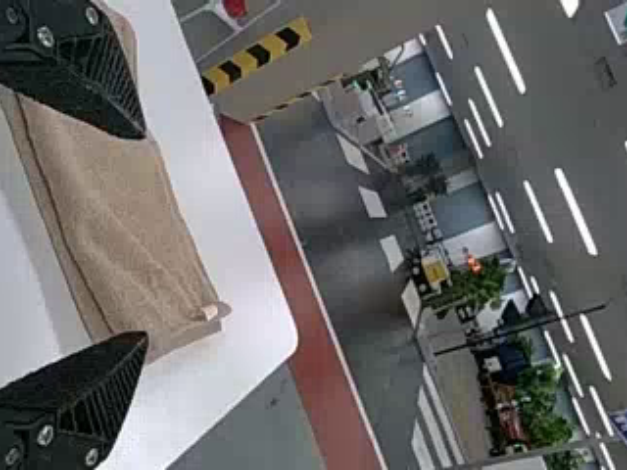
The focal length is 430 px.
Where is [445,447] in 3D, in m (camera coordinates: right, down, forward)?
(1.713, 2.756, 5.502)

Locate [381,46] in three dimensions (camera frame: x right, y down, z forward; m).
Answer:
(0.439, -1.229, 2.753)

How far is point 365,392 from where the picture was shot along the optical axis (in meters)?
3.49

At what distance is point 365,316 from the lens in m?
4.41

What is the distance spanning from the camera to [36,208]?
0.34 metres

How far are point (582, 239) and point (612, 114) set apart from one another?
2.91 meters

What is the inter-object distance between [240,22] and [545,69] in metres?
4.02

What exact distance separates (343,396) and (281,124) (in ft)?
8.49

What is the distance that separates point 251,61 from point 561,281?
8.38 metres

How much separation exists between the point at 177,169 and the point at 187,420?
30.4 cm

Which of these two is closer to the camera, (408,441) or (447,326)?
(408,441)

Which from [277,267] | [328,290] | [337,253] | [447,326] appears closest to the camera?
[277,267]

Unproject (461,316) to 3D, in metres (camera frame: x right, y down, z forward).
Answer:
(3.188, 1.754, 9.185)

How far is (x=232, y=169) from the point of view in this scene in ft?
2.28

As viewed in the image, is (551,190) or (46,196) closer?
(46,196)

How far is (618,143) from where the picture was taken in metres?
3.85

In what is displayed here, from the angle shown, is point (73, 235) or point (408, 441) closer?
point (73, 235)

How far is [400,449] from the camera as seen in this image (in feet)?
12.47

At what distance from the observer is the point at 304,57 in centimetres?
253.7

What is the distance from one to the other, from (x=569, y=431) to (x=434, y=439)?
263.28 inches

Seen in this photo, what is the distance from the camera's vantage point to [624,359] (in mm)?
6445

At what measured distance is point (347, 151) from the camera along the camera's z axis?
24.246 feet

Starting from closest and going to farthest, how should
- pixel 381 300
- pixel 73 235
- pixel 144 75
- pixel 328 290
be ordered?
pixel 73 235
pixel 144 75
pixel 328 290
pixel 381 300
